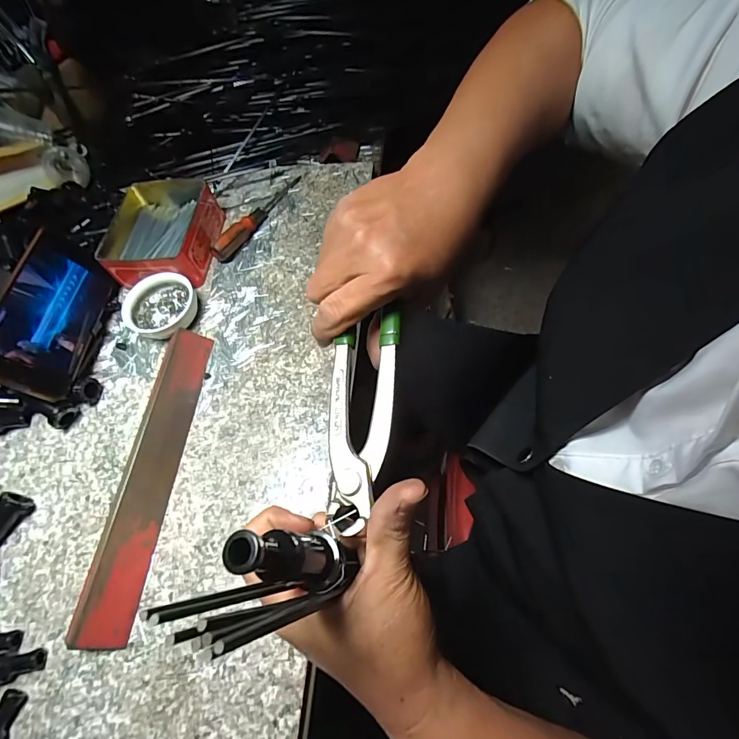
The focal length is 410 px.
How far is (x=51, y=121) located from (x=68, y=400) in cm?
46.1

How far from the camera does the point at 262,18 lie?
0.521m

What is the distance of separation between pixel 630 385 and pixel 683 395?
56mm

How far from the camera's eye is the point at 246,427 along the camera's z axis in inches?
14.50

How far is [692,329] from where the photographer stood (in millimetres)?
231

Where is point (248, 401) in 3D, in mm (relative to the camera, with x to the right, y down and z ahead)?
(-112, 29, 380)

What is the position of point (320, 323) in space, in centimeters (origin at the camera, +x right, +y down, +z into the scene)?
(-2.8, -2.7, 23.5)

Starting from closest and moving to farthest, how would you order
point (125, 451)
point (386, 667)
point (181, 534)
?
point (386, 667)
point (181, 534)
point (125, 451)

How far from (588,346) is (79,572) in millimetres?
418

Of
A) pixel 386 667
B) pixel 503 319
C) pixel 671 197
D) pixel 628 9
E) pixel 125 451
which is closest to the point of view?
pixel 386 667

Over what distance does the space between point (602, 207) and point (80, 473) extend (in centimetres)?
134.2

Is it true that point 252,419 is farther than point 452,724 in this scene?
Yes

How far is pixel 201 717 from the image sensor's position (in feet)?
0.898

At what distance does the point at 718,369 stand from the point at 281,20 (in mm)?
618

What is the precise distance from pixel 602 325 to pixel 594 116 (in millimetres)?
149

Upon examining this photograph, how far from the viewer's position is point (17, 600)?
1.066 feet

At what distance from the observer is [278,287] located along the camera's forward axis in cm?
44.1

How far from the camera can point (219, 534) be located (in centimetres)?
32.7

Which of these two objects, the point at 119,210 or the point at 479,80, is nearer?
the point at 479,80

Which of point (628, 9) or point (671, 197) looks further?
point (628, 9)

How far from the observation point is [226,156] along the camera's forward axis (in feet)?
1.750

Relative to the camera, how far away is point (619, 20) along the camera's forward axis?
25.3cm

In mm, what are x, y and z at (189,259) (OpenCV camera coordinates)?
(-192, -118, 437)
